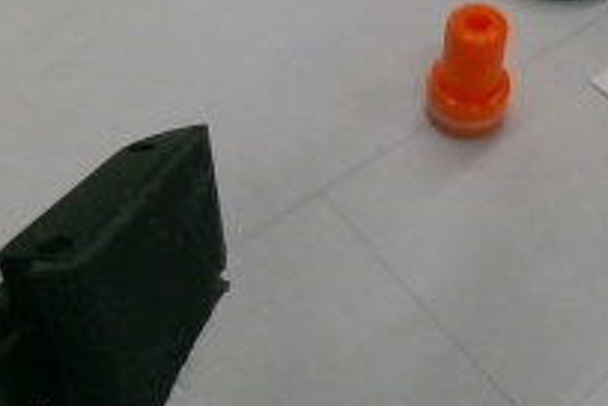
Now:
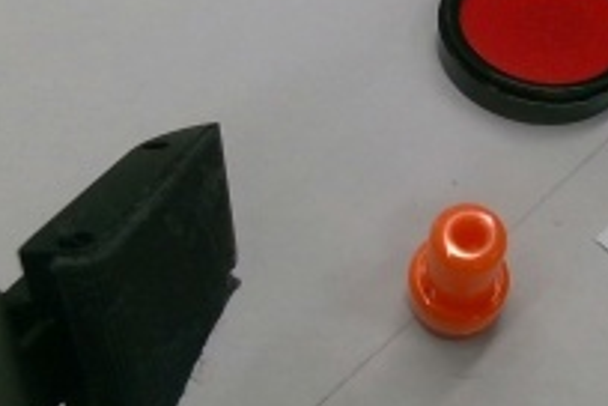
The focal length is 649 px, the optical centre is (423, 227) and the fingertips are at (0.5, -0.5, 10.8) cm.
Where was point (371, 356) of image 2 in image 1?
[391, 146]
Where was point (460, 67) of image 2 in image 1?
out of view
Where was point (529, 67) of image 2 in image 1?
out of view
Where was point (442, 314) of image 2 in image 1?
[451, 110]
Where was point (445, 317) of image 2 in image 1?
[454, 113]
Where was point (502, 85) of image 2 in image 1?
out of view
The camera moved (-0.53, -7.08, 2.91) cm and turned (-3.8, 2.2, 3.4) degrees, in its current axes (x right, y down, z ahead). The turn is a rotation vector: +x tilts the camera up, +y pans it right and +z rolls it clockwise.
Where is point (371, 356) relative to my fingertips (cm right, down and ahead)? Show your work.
Same point in image 1: (391, 146)
Lens distortion: small
Without the rotation = (391, 146) rotated by (3.8, -2.2, -3.4) degrees = (359, 104)
Parallax in y = 104 − 356 = -252 px
Pixels from centre = 104 − 227 = -123 px
Depth = (focal length × move down − pixels from centre × move ahead) / parallax = (649 × (-7.08) − (-123) × 2.91) / (-252) = (-4594.92 − (-357.93)) / (-252) = -4236.99 / (-252) = 16.8 cm
Right of the camera = (x − centre x) × depth / focal length = (371 − 423) × 16.8 / 649 = -1.3 cm
Down from the camera = (y − centre y) × depth / focal length = (356 − 227) × 16.8 / 649 = 3.3 cm
From the fingertips = (right, down, depth) − fingertips = (-1.3, 3.3, 16.8) − (0.5, -0.5, 10.8) = (-1.8, 3.8, 6.0) cm
Between the fingers? no
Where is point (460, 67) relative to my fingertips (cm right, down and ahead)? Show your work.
Same point in image 1: out of view, so can't triangulate
Estimated depth ≈ 20.4 cm
Right of the camera = (x − centre x) × depth / focal length = (460 − 423) × 20.4 / 649 = 1.2 cm
Down from the camera = (y − centre y) × depth / focal length = (67 − 227) × 20.4 / 649 = -5.0 cm
From the fingertips = (right, down, depth) − fingertips = (1.2, -5.0, 20.4) − (0.5, -0.5, 10.8) = (0.7, -4.5, 9.6) cm
Between the fingers? no
